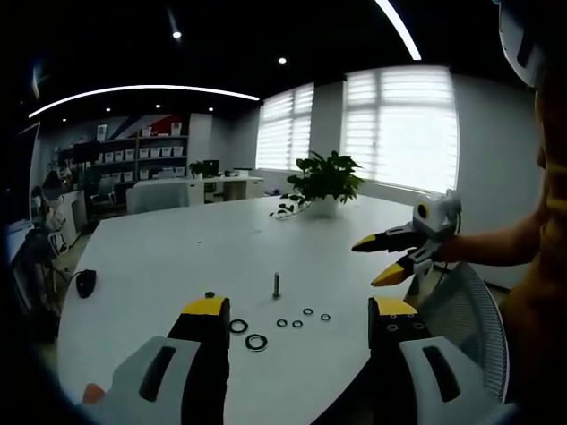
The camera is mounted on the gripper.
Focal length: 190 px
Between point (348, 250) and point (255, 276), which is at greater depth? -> Point (348, 250)
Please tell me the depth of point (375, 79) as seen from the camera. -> 2.09 metres
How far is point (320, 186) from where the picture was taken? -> 0.99 metres
